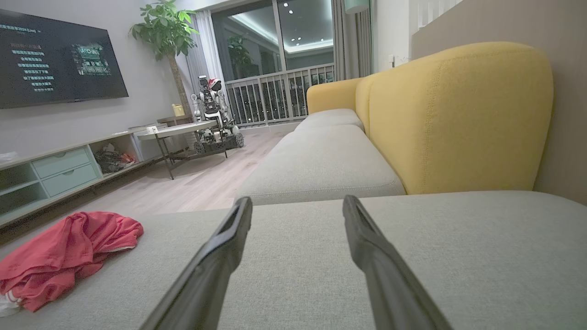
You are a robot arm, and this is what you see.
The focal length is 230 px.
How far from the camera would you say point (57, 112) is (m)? 2.01 meters
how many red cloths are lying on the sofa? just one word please one
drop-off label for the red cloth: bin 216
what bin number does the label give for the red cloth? bin 216
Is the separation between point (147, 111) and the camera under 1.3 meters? no
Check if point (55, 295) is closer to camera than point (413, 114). yes
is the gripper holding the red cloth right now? no, the red cloth is lying off to the left, not between the fingers.
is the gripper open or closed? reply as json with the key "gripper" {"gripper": "open"}
